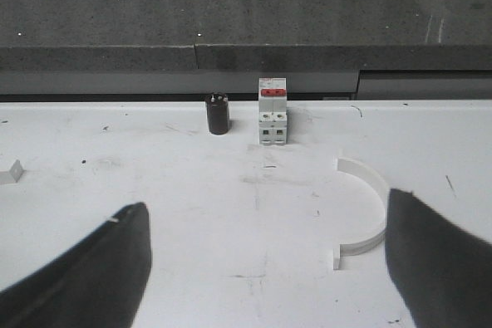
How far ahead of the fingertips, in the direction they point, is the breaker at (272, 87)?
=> 39.3 cm more.
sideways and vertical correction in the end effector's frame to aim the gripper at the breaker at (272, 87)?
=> Move the gripper 0.5 cm right and 7.1 cm down.
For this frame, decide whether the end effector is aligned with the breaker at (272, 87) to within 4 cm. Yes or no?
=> No
